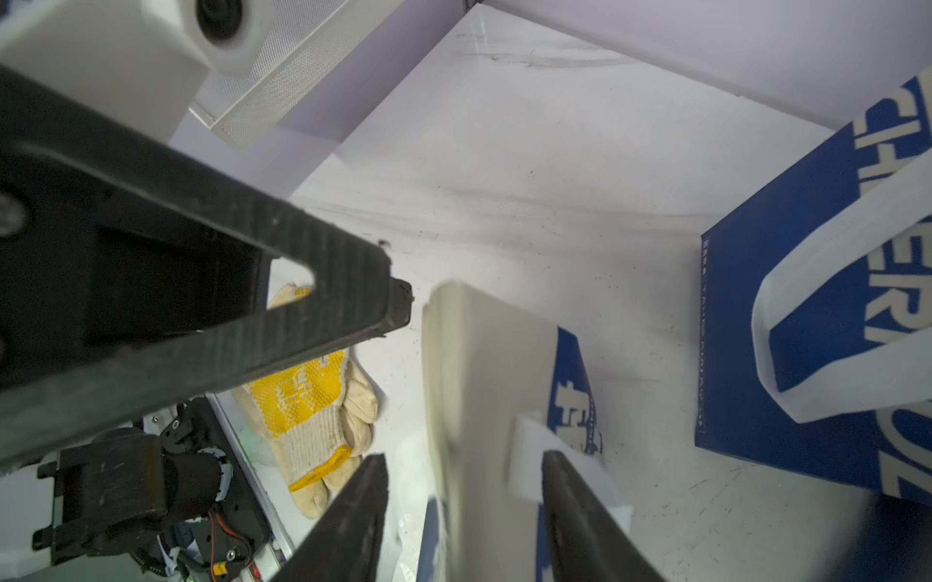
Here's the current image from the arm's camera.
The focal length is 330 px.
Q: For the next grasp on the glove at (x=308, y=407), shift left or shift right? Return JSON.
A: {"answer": "left"}
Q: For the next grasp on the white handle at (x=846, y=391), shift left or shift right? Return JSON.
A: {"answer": "right"}
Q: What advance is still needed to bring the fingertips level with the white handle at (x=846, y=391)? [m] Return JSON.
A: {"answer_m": 0.051}
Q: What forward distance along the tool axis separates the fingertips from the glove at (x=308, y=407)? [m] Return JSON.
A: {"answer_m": 0.210}
